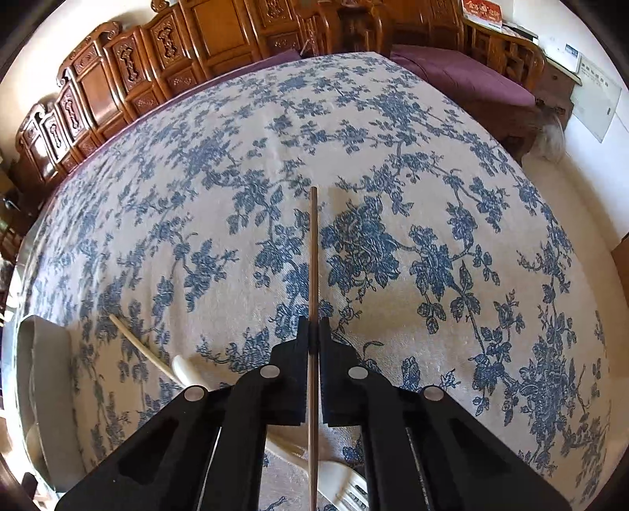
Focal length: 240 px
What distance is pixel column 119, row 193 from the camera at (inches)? 9.8 in
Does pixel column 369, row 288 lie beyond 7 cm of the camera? yes
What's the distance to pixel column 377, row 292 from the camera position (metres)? 0.137 m
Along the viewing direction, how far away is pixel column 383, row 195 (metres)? 0.168 m
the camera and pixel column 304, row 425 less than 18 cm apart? yes
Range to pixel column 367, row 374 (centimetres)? 7.6 cm
